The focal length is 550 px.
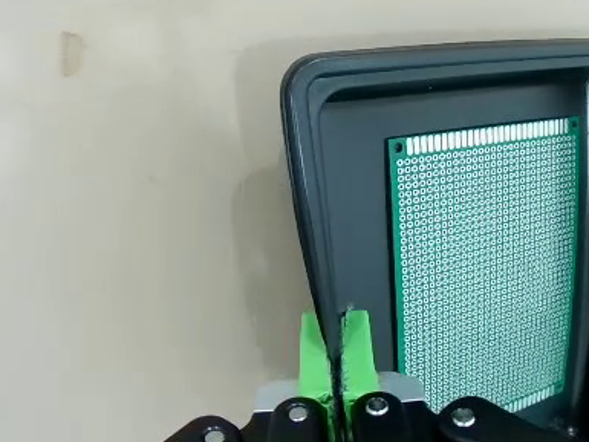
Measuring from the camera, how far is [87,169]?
15.3 cm

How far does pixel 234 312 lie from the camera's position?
0.569ft

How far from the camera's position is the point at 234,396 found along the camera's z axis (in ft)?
0.594

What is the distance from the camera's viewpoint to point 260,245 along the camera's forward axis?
17.0cm

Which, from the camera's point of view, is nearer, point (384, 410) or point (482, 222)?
point (384, 410)

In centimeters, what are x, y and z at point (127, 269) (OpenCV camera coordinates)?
(-5.1, 1.5, 16.3)

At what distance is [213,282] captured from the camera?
16.9cm

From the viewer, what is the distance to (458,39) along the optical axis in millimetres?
167

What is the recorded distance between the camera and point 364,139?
0.159 metres

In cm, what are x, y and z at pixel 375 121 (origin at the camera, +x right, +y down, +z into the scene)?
(2.4, -2.9, 15.8)

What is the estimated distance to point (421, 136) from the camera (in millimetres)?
161

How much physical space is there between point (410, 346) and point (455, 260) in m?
0.033

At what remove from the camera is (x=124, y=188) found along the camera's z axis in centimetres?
15.7

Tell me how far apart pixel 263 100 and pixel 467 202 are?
0.072m

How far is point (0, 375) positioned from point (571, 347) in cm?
21.1

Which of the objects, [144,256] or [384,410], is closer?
[384,410]

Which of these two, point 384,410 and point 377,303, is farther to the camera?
point 377,303

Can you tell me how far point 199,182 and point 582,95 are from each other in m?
0.133

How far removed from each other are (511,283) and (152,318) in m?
0.122

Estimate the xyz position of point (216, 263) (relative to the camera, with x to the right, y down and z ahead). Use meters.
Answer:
(-0.024, 0.013, 0.168)

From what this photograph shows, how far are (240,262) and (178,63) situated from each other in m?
0.062
